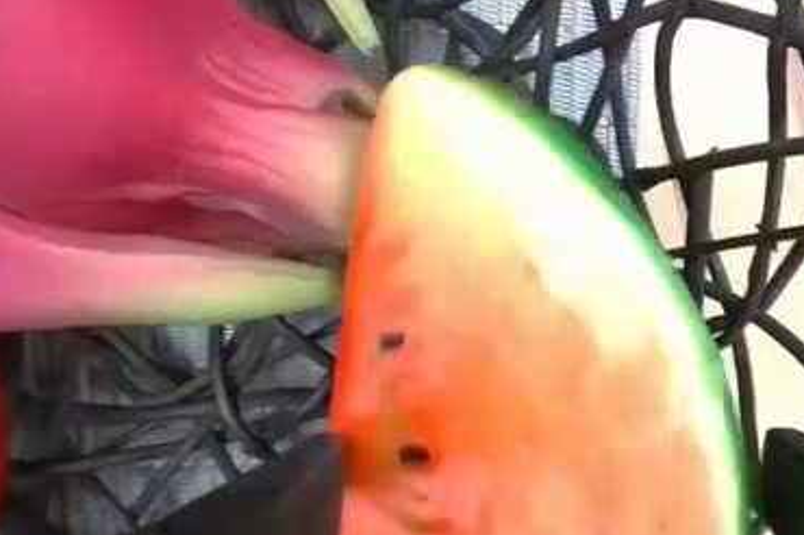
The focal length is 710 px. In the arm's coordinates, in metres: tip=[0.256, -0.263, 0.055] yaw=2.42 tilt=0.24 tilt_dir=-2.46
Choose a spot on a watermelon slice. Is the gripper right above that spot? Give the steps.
Watermelon slice: at (533, 422)
Where the gripper would land: (551, 464)
Offset right in the picture ≈ -0.004 m
Offset up in the picture ≈ 0.009 m
Picture right, in the arm's axes = (cos(yaw), sin(yaw)) = (cos(2.42), sin(2.42)) = (-0.751, 0.661)
Picture up, in the arm's axes = (-sin(yaw), cos(yaw)) = (-0.661, -0.751)
Move = offset right × picture right + offset up × picture up = -0.004 × (-0.751, 0.661) + 0.009 × (-0.661, -0.751) = (-0.003, -0.009) m
Goal = tip + move = (0.256, -0.263) + (-0.003, -0.009) = (0.253, -0.272) m
Length of the move = √((-0.003)² + (-0.009)²) = 0.009 m
Lined up (within 0.02 m)? 0.009 < 0.02, so yes
